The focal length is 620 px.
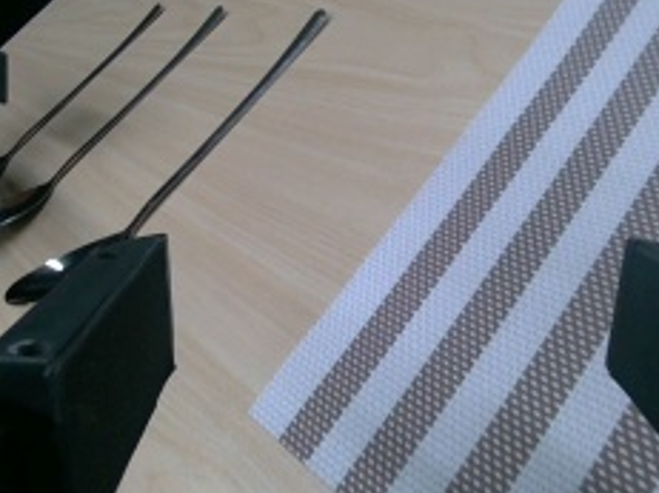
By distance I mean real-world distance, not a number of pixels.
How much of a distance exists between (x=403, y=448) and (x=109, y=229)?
6.83 inches

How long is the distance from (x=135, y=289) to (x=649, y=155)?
0.139m

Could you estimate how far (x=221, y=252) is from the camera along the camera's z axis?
22.3 cm

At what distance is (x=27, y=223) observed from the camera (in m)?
0.308

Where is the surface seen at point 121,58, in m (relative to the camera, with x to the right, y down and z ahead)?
(-0.129, -0.118, 0.382)

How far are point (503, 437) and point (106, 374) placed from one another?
9.4 centimetres

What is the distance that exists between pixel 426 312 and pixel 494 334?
0.80 inches

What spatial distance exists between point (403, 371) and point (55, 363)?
0.109m

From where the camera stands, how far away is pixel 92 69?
1.292 ft

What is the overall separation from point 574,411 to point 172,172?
0.644ft

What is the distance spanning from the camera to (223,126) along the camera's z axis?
0.895 feet

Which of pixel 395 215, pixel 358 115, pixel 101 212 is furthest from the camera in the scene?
pixel 101 212

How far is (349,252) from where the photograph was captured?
0.193 metres

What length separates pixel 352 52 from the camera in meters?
0.260

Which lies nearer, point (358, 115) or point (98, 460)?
point (98, 460)

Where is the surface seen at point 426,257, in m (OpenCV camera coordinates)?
(0.028, 0.003, 0.177)

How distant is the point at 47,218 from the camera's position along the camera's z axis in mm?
303

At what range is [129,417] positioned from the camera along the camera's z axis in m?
0.081

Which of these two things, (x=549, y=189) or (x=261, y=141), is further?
(x=261, y=141)

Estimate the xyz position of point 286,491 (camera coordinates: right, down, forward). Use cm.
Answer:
(-1.0, 6.1, 15.5)

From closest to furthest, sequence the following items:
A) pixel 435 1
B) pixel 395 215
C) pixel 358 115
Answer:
pixel 395 215
pixel 358 115
pixel 435 1

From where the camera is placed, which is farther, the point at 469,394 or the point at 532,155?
the point at 532,155

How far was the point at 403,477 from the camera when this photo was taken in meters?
0.144
